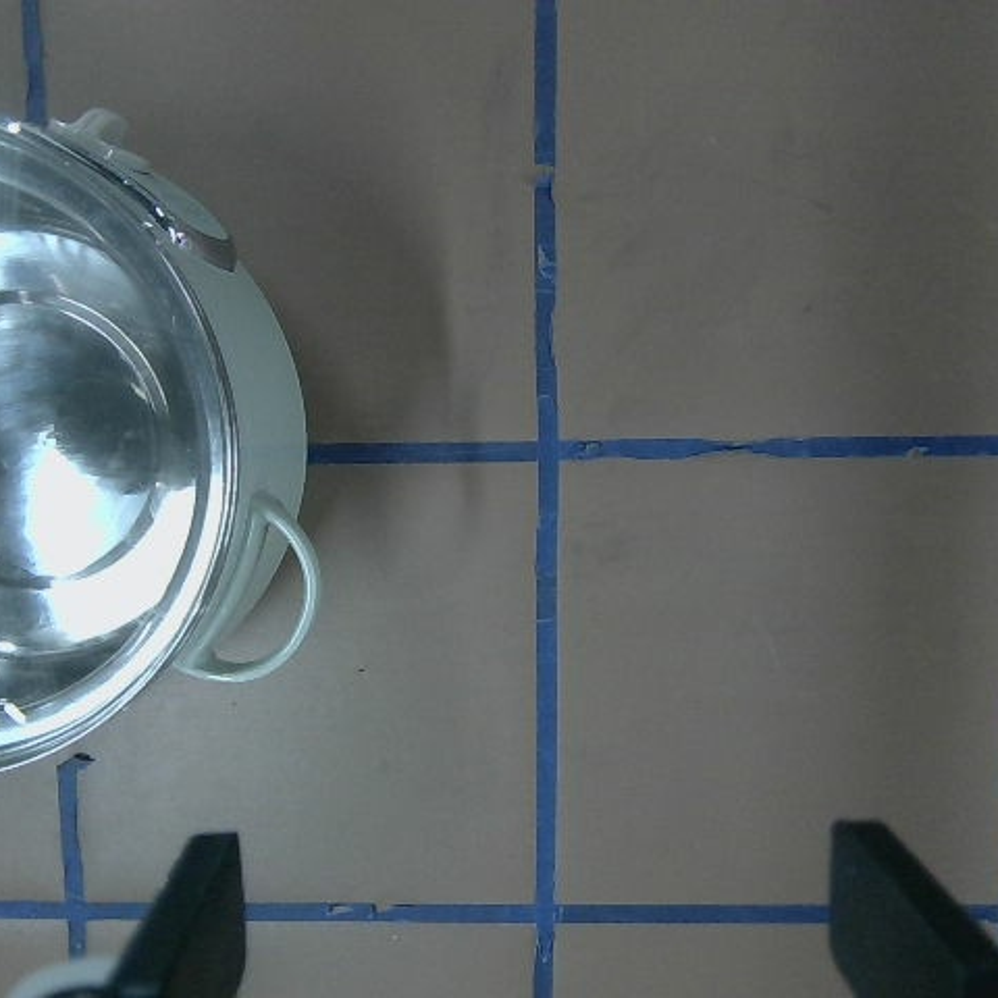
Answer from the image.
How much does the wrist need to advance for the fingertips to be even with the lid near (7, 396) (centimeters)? 27.0 centimeters
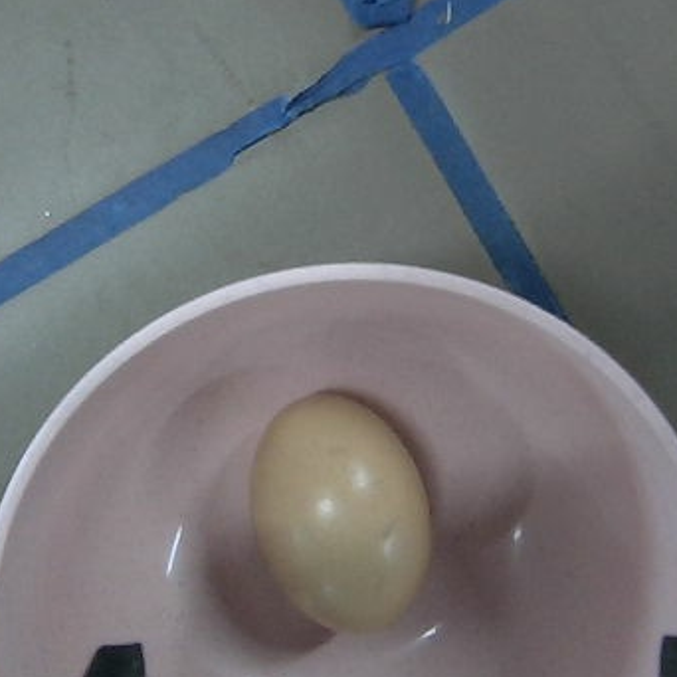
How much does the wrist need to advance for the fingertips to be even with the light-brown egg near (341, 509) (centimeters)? 5.2 centimeters
